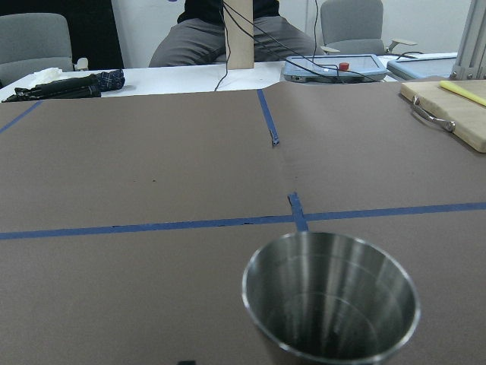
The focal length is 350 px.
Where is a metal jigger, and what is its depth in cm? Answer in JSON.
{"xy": [329, 305], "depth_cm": 17.6}
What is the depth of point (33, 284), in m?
0.265
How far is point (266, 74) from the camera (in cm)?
115.6
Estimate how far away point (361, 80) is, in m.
1.030
